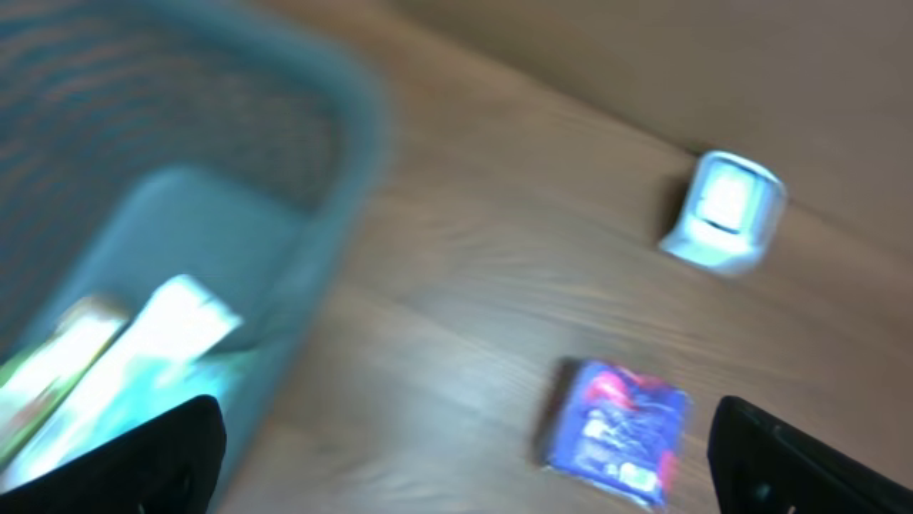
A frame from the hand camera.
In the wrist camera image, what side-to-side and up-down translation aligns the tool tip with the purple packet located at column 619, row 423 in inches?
right: 6.6 and down: 11.6

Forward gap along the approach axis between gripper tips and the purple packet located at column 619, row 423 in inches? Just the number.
11.3

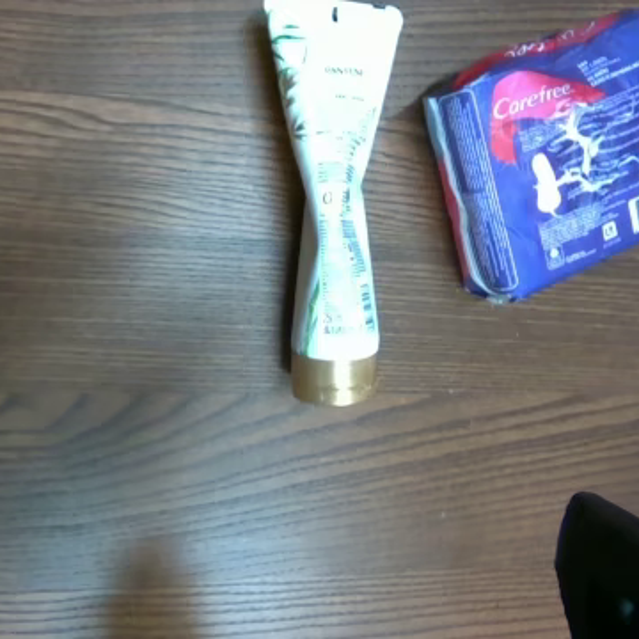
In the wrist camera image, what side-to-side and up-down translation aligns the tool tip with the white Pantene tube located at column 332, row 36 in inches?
right: 1.7 and up: 2.9

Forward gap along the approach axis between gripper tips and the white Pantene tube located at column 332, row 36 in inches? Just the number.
9.8

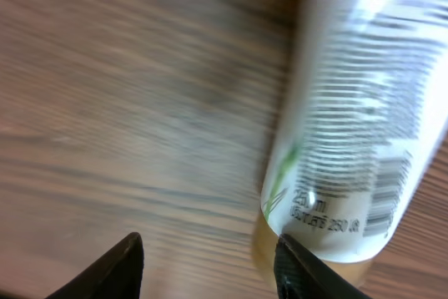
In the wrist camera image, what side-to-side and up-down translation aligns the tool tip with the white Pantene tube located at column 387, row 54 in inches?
right: 2.4 and up: 2.5

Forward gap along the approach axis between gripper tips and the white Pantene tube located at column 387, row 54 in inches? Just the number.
1.0

